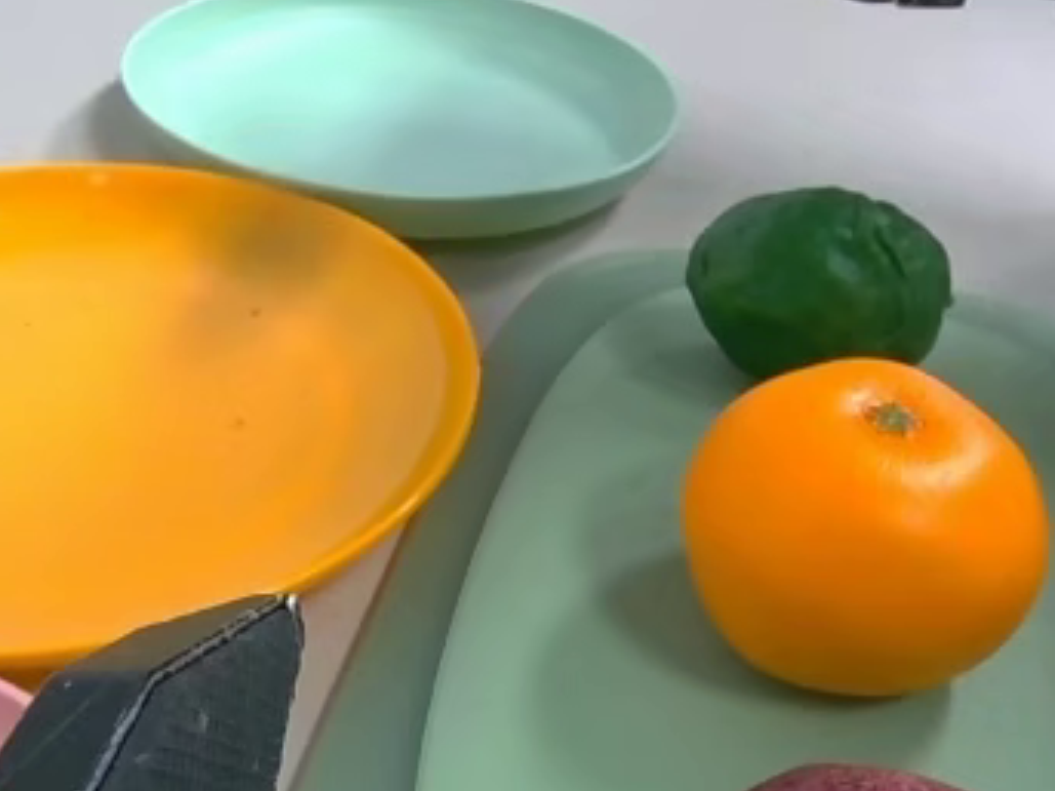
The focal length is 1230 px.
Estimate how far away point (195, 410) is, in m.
0.31
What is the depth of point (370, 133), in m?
0.45
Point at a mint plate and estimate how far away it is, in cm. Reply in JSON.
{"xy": [395, 90], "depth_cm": 47.6}
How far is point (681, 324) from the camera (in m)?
0.36
